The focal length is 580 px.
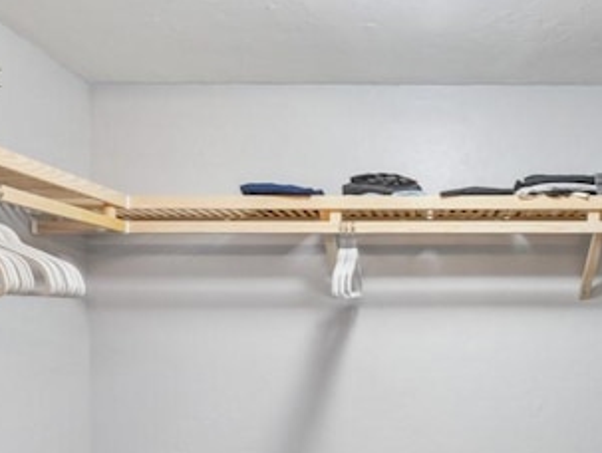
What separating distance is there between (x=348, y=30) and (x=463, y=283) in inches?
37.6

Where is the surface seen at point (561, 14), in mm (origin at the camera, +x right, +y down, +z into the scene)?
(774, -625, 1688)

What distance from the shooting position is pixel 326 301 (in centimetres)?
225

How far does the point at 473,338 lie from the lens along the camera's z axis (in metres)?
2.10

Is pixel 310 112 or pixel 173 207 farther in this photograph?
pixel 310 112

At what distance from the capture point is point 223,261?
235 centimetres

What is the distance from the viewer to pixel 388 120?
2.30m

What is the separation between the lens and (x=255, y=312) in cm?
230

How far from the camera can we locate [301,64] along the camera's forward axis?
220 cm

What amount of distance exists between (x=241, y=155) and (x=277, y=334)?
708 millimetres

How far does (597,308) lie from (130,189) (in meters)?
1.86

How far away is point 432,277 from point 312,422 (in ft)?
2.39

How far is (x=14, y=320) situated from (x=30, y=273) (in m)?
0.78

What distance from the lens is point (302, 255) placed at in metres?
2.29

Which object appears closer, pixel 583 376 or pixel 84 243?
pixel 583 376

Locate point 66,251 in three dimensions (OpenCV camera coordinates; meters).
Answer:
(-0.82, 0.11, 2.35)

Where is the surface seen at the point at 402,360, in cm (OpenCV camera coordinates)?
(39, 52, 215)

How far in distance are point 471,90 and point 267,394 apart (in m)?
1.42

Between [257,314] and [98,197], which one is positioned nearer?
[98,197]

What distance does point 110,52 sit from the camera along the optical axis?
7.40 feet

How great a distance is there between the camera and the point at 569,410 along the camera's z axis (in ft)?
6.47
